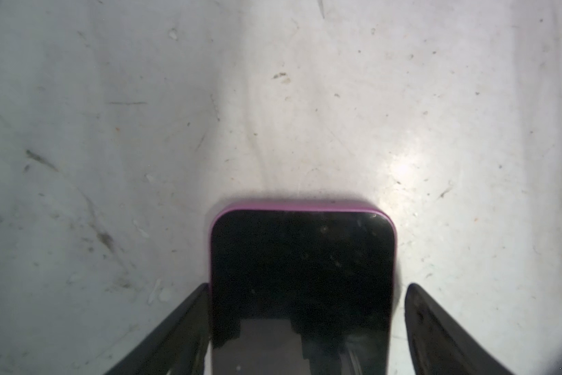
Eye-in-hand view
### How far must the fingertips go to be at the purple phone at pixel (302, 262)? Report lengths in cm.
About 1.8cm.

